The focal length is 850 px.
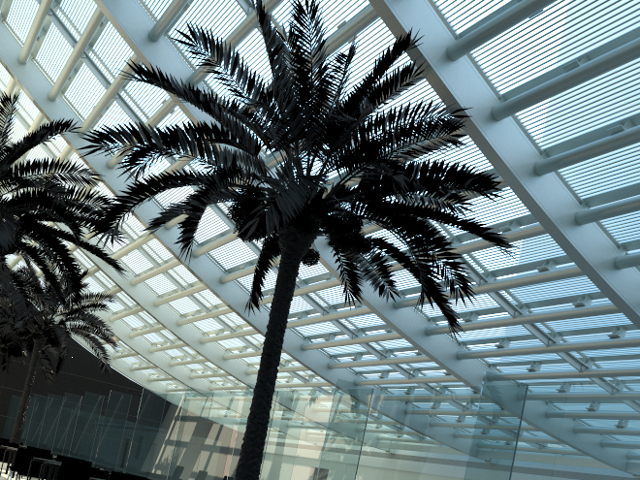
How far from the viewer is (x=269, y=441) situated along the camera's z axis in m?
12.4

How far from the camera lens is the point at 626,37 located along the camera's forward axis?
10003 millimetres

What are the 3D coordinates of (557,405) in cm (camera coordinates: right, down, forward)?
(209, 142, 725)

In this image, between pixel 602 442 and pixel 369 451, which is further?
pixel 369 451

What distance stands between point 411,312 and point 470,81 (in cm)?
717

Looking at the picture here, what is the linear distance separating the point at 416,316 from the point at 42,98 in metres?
10.3

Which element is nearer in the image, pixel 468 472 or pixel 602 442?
pixel 602 442

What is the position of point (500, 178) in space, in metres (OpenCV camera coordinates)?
(2.59, -0.85, 12.49)

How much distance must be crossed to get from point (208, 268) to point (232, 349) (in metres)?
6.79

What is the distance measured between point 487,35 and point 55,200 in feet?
21.9

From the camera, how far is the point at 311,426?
1133 centimetres

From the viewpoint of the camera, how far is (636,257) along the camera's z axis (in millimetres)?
11969

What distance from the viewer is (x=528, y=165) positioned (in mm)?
11831

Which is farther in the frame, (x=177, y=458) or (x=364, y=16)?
(x=177, y=458)

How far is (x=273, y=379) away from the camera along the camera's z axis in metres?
10.2

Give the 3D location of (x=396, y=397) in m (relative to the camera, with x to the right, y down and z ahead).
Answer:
(0.88, 1.78, 9.66)

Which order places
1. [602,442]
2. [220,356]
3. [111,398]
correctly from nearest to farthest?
[602,442] → [111,398] → [220,356]

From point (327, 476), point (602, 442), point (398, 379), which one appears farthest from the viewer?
point (398, 379)

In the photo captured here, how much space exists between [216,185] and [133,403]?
1140 centimetres

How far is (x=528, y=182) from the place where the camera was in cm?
1178

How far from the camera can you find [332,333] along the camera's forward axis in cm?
2212

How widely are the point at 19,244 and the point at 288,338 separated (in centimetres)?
925

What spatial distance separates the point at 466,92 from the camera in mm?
11512
